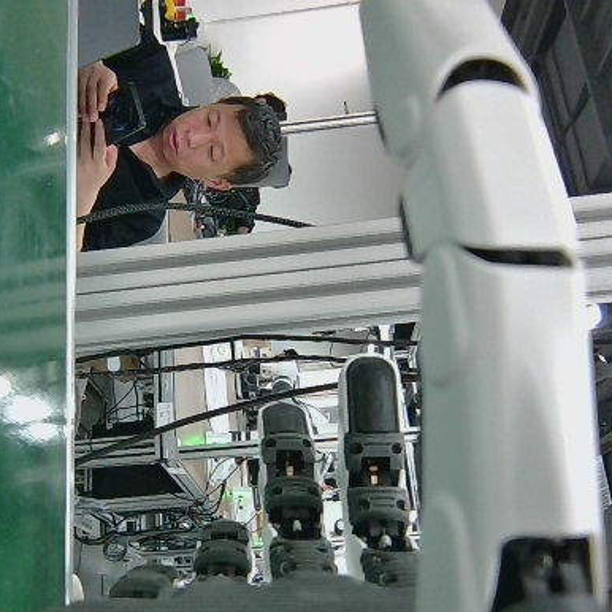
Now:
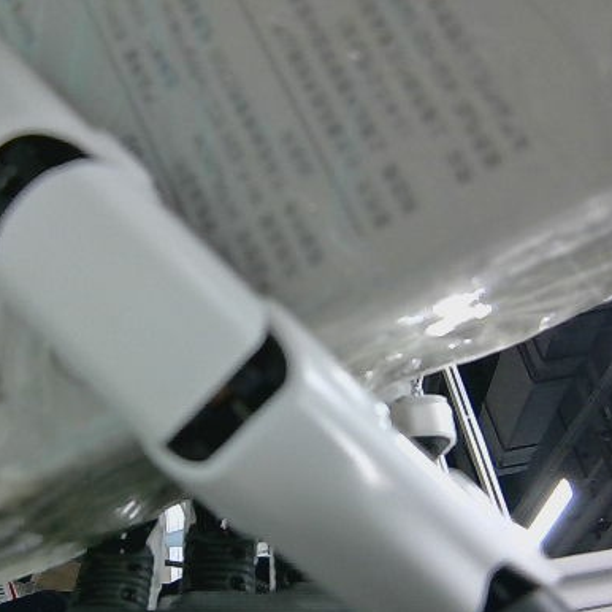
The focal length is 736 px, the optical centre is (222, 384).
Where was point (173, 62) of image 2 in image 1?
out of view
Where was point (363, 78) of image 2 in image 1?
out of view
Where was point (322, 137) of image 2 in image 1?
out of view
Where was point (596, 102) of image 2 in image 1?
out of view
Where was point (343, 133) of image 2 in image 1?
out of view
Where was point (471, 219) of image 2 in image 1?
out of view
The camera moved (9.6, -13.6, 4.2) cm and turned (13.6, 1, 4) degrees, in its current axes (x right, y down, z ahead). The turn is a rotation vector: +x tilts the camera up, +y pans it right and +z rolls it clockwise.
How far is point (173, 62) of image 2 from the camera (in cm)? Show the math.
Same point in image 1: out of view, so can't triangulate
Estimated depth ≈ 9.2 cm
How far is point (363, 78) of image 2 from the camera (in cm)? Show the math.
Same point in image 1: out of view, so can't triangulate
Estimated depth ≈ 8.6 cm
